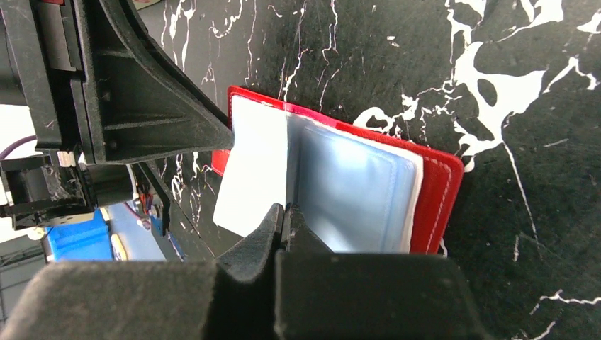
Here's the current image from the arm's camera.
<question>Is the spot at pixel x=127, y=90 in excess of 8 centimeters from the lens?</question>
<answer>Yes</answer>
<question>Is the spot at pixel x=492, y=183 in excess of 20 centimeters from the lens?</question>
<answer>No</answer>
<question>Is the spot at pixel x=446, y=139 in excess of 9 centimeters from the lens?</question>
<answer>Yes</answer>
